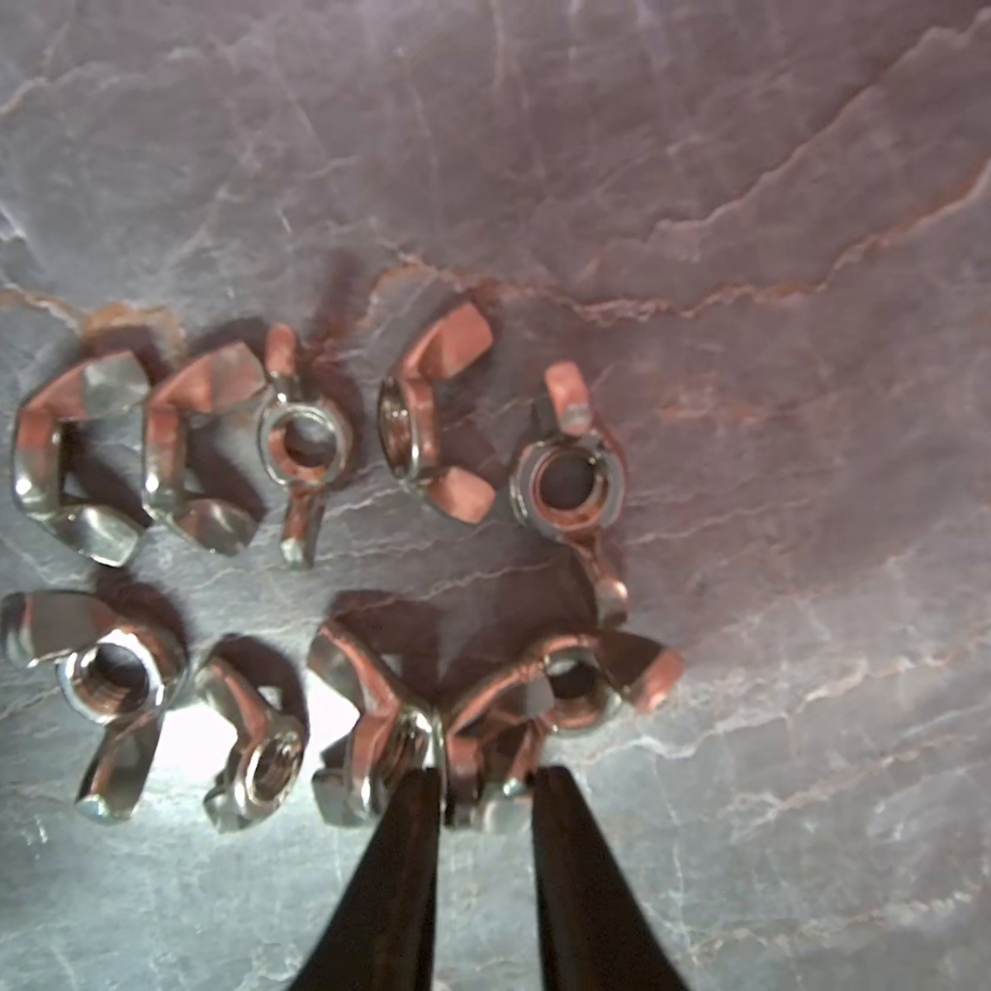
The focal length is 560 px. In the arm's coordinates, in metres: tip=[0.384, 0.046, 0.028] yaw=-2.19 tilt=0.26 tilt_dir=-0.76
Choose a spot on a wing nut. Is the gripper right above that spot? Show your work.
Wing nut: at (553, 686)
Spot straight below the gripper: (480, 766)
Gap right in the image ~ 0.014 m
Gap up in the image ~ 0.013 m
Image right, in the arm's axes = (cos(yaw), sin(yaw)) = (cos(-2.19), sin(-2.19)) = (-0.580, -0.814)
Image up, in the arm's axes = (-sin(yaw), cos(yaw)) = (0.814, -0.580)
Move = gap right * image right + gap up * image up = 0.014 * (-0.580, -0.814) + 0.013 * (0.814, -0.580) = (0.002, -0.019) m
Target = tip + move = (0.384, 0.046) + (0.002, -0.019) = (0.386, 0.027) m
Distance to move = sqrt(0.002**2 + (-0.019)**2) = 0.019 m
Lined up (within 0.02 m)? 0.019 < 0.02, so yes
